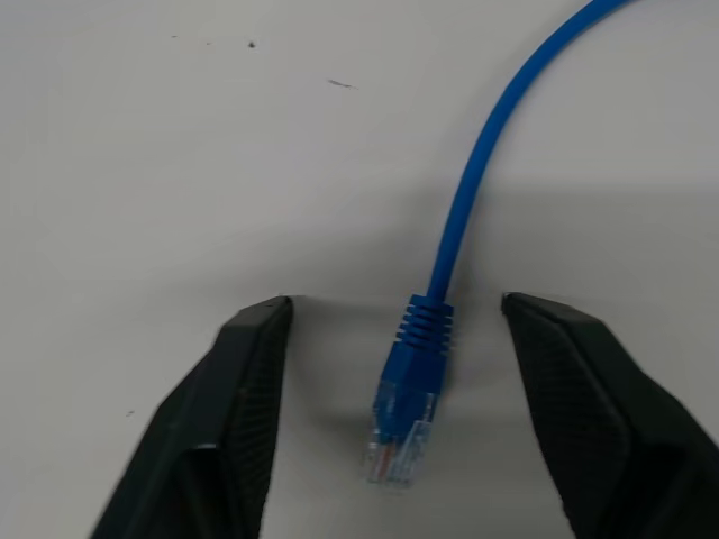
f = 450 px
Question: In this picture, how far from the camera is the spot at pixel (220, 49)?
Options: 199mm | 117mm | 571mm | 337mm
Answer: 117mm

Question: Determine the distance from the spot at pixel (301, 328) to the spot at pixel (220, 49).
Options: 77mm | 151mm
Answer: 77mm

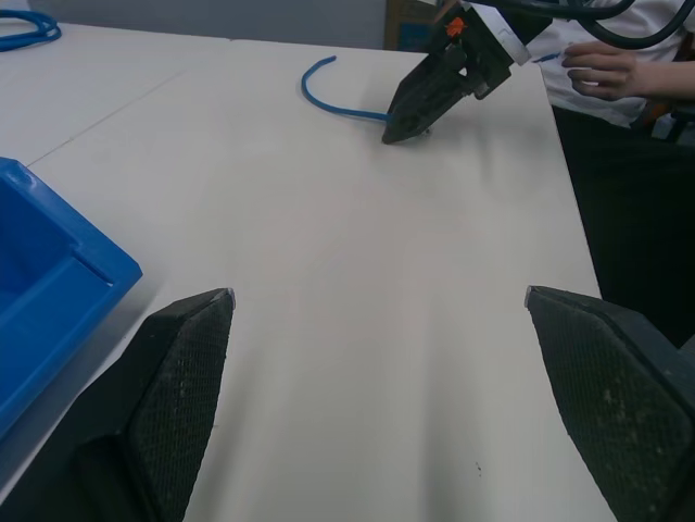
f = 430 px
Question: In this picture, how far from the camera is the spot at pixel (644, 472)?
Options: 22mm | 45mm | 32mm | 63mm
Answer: 63mm

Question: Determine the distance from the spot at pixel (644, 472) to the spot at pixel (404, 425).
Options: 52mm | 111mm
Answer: 111mm

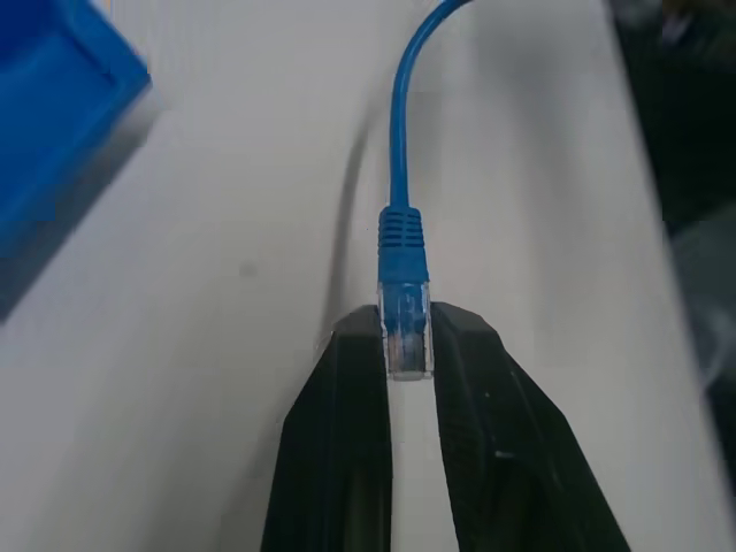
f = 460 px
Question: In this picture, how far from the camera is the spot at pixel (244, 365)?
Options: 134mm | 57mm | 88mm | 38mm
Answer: 134mm

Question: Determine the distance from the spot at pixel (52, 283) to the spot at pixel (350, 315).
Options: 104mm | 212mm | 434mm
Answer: 104mm

